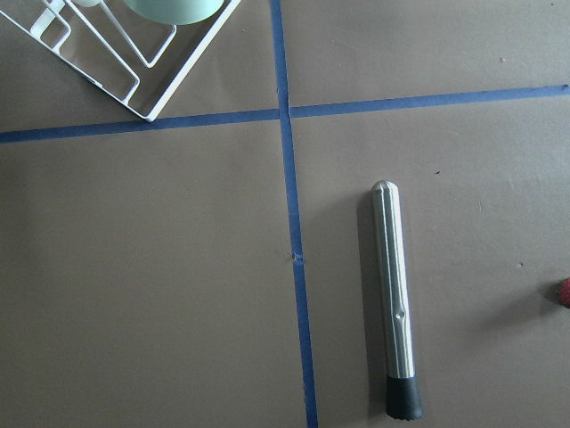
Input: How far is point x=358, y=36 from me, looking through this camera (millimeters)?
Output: Estimated at 382 mm.
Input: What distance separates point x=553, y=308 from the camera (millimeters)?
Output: It's roughly 385 mm from the lens.
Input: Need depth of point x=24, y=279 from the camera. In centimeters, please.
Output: Looks like 37.6 cm.
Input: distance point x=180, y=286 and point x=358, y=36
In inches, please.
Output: Approximately 11.1 in.
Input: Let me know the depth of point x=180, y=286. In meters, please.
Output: Approximately 0.379 m.
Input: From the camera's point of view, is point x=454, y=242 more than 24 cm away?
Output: yes
